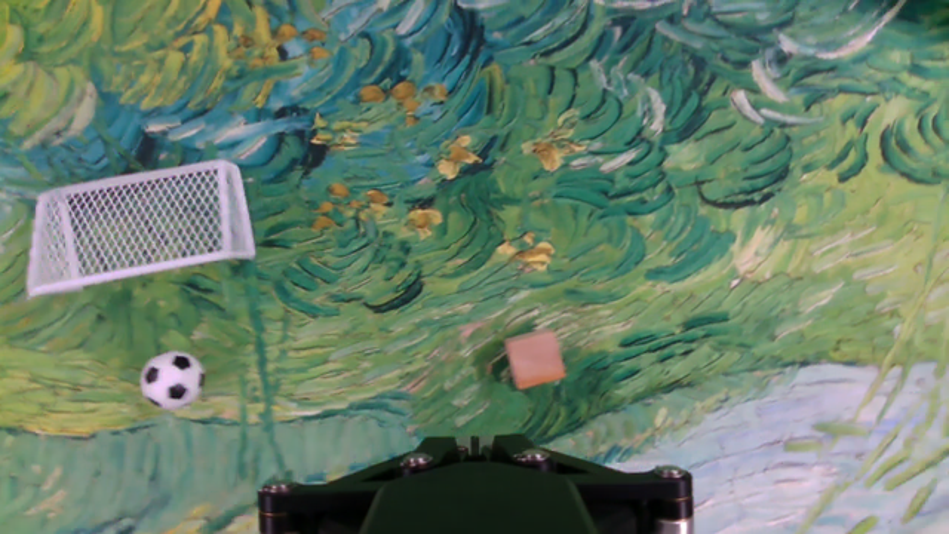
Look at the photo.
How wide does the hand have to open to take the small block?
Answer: 32 mm.
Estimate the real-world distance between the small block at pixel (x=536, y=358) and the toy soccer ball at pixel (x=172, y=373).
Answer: 219 mm.
